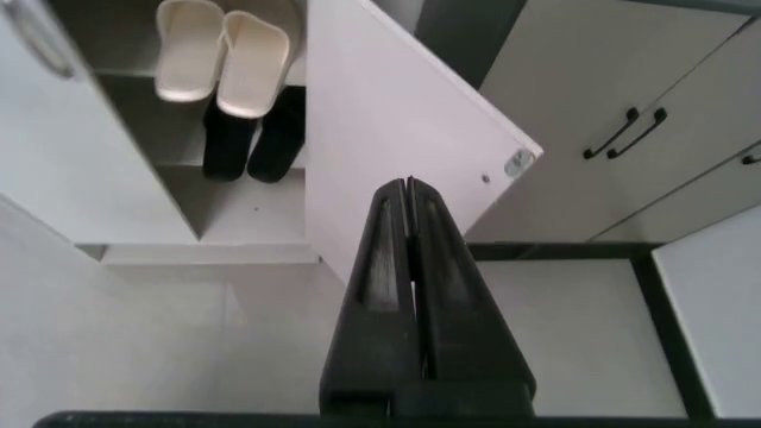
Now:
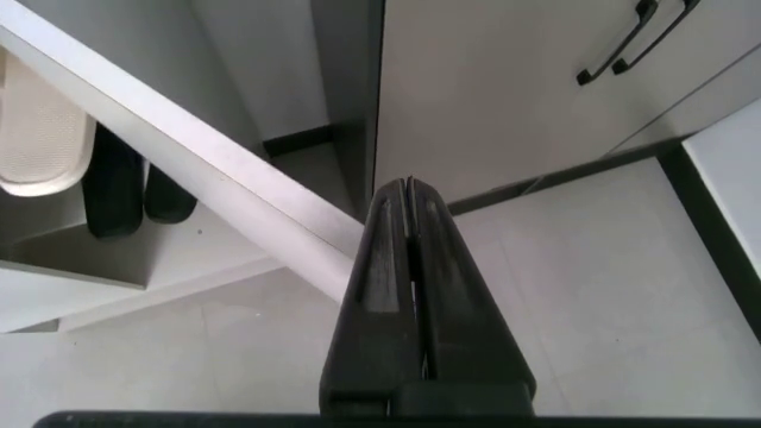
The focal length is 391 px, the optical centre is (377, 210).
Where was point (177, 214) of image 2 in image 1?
[269, 176]
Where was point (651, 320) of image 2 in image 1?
[605, 396]
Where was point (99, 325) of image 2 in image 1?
[135, 267]
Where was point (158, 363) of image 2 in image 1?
[174, 315]
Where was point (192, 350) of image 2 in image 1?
[206, 312]
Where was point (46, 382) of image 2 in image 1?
[74, 303]
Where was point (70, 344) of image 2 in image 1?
[106, 276]
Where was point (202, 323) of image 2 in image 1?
[223, 292]
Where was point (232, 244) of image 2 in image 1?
[278, 226]
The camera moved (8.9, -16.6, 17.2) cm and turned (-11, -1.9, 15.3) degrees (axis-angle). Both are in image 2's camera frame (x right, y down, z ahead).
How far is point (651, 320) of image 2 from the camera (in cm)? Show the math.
In image 1: (605, 396)
Lens distortion: small
Without the rotation = (605, 396) rotated by (11, 1.9, -15.3) degrees = (640, 250)
Shift in y = 250 - 320 = -70 px
Pixels from centre = 250 - 210 = 40 px
Depth = (focal length × move down - pixels from centre × move ahead) / shift = (391 × (-16.6) - 40 × 17.2) / (-70) = (-6490.6 - 688) / (-70) = -7178.6 / (-70) = 102.6 cm
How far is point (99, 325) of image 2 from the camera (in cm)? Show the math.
In image 1: (135, 267)
Lens distortion: small
Without the rotation = (135, 267) rotated by (11, 1.9, -15.3) degrees = (171, 249)
Shift in y = 249 - 325 = -76 px
Pixels from centre = 249 - 210 = 39 px
Depth = (focal length × move down - pixels from centre × move ahead) / shift = (391 × (-16.6) - 39 × 17.2) / (-76) = (-6490.6 - 670.8) / (-76) = -7161.4 / (-76) = 94.2 cm
